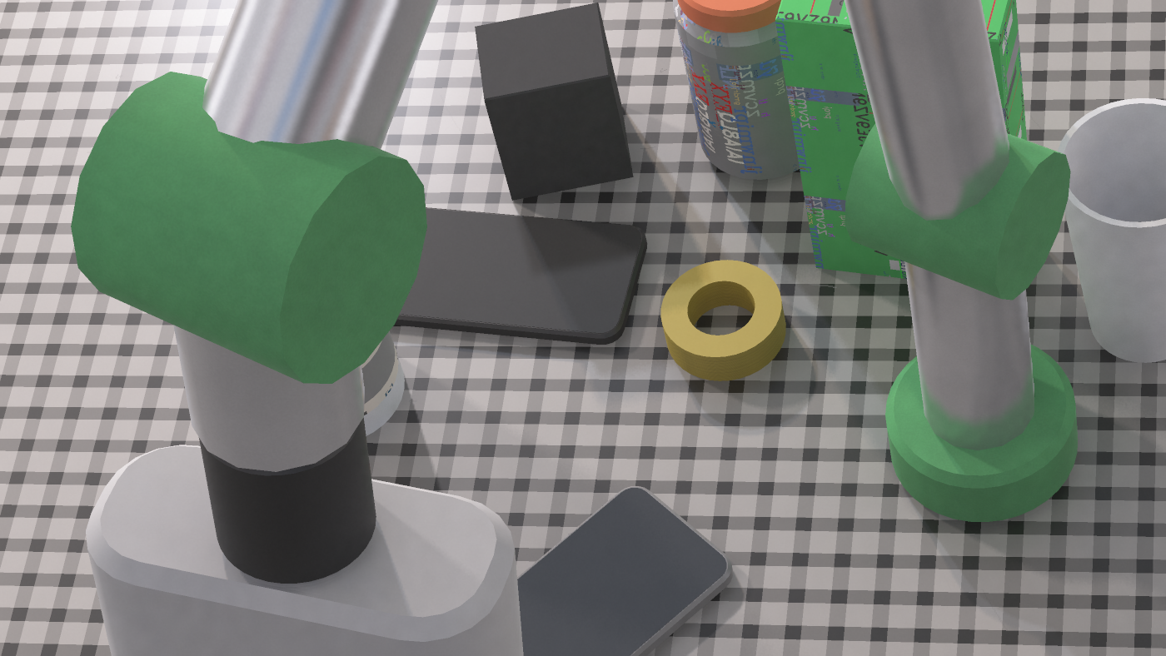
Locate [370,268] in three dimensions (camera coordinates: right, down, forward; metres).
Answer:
(-0.056, -0.016, 0.853)

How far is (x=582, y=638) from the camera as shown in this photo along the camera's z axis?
4.688 ft

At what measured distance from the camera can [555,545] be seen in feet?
4.800

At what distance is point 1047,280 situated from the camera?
151.7 centimetres

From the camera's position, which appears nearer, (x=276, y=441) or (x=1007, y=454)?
(x=276, y=441)

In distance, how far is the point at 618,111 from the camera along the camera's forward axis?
5.108ft

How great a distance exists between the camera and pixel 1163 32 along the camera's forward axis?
5.240ft

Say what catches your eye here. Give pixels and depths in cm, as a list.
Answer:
- phone [525,276]: 155.8 cm

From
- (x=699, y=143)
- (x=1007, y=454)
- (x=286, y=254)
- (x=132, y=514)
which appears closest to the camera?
(x=286, y=254)

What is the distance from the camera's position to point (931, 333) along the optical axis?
1367 mm

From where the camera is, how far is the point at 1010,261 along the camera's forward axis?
130.0cm

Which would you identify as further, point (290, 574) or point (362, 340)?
point (290, 574)

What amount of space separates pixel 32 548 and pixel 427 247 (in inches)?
9.46

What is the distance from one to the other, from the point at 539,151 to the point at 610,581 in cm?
23.9

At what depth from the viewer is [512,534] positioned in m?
1.478

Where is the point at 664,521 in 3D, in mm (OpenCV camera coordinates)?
(37, 88, 1459)

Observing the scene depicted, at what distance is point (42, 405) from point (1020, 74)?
0.499m

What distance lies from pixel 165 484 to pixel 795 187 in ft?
2.176
